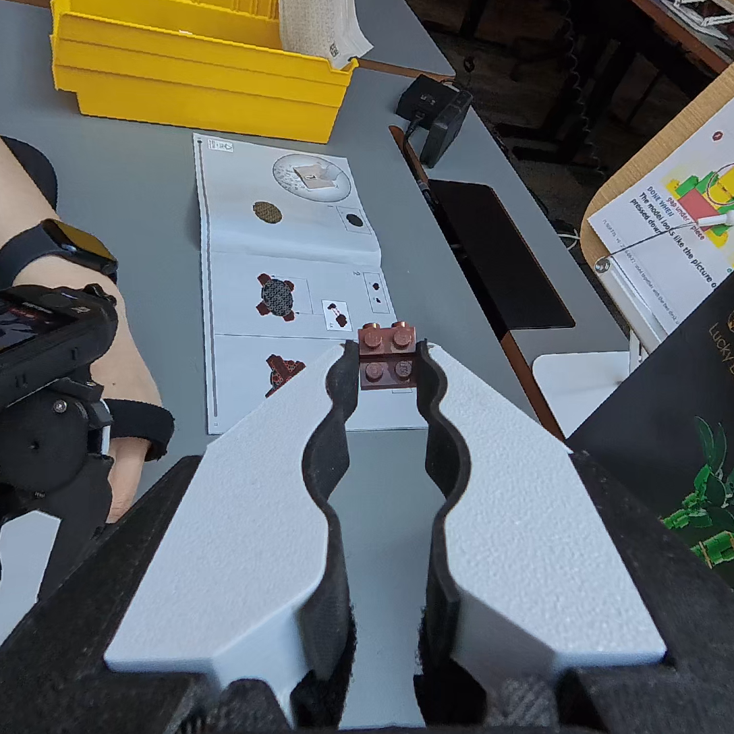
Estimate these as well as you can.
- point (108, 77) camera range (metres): 0.561
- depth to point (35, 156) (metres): 0.512
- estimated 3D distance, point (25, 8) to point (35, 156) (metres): 0.306
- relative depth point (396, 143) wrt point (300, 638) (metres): 0.673
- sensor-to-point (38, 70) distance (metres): 0.617
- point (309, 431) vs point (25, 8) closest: point (309, 431)
